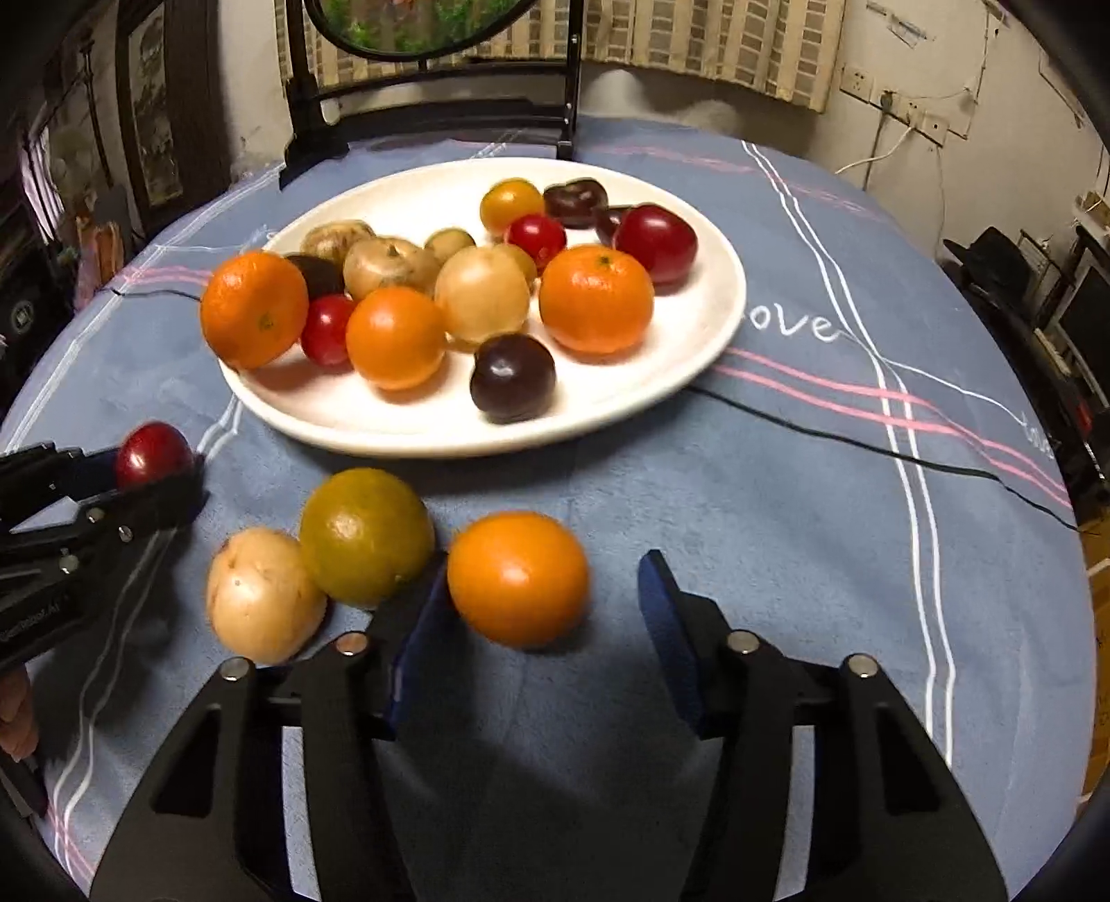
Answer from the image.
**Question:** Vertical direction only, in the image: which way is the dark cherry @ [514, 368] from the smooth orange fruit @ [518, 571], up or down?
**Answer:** up

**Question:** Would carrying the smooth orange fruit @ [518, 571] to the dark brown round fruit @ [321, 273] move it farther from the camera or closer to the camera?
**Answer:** farther

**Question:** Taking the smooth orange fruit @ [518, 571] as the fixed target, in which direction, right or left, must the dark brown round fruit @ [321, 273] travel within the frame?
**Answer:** right

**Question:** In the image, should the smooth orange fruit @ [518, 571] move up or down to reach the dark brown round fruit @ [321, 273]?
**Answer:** up

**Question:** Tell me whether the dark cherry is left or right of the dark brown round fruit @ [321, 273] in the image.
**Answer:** right

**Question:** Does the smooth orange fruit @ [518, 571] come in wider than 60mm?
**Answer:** no

